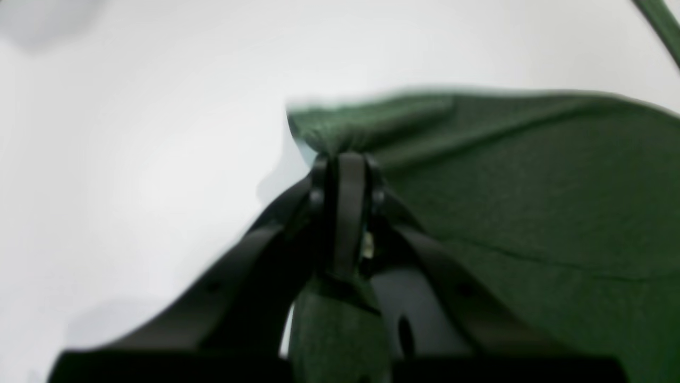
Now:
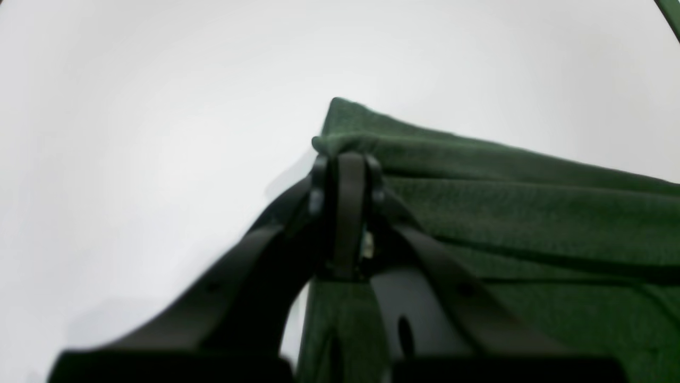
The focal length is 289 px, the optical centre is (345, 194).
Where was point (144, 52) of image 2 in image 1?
[89, 210]
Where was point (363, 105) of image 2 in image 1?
hidden
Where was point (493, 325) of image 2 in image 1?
on the gripper
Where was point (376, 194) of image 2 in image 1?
on the gripper
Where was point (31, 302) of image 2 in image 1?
out of view
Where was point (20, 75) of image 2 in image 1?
out of view
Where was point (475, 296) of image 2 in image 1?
on the gripper
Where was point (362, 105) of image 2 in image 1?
hidden
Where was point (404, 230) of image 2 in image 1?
on the gripper
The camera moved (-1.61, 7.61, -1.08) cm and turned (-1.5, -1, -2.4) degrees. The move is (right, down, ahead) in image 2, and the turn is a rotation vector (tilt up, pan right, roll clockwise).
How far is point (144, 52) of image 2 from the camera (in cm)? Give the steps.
Same point in image 1: (89, 210)
Lens distortion: small
With the camera's turn undone = (89, 210) rotated by (1.5, 1, 2.4) degrees = (98, 192)
Disparity in y = 192 − 52 = 140 px
Pixels from centre = 192 − 194 = -2 px
Depth = (focal length × move down − pixels from centre × move ahead) / disparity = (289 × 7.61 − (-2) × (-1.08)) / 140 = (2199.29 − 2.16) / 140 = 2197.13 / 140 = 15.7 cm
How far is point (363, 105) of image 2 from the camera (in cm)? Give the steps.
Same point in image 1: hidden, so can't triangulate
Depth ≈ 18.0 cm
